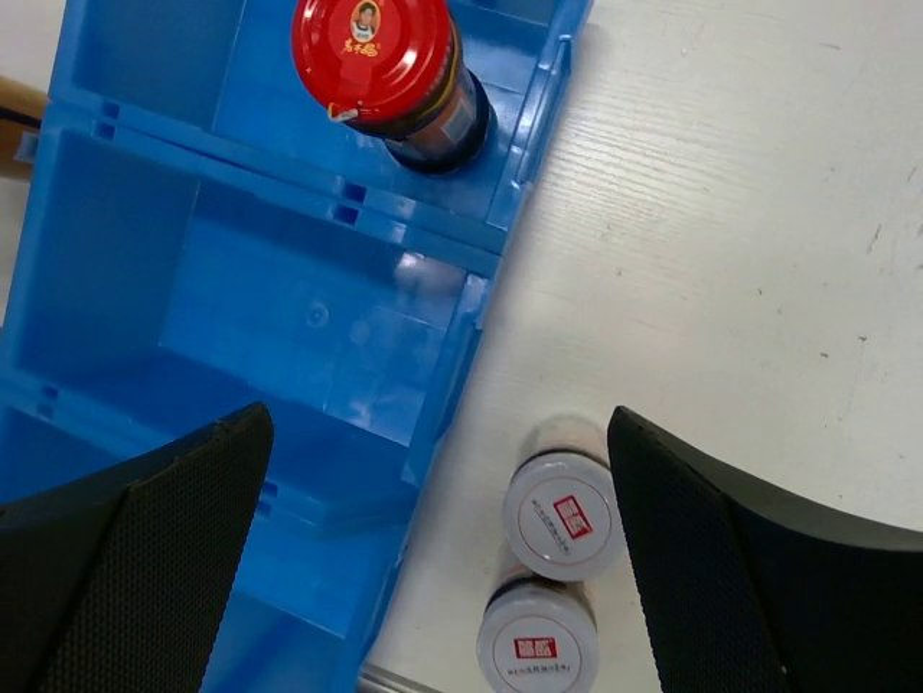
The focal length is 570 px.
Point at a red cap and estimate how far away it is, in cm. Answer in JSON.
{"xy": [369, 57], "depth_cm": 22.1}
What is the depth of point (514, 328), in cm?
36.2
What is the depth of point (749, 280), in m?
0.332
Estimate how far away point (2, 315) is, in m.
0.433
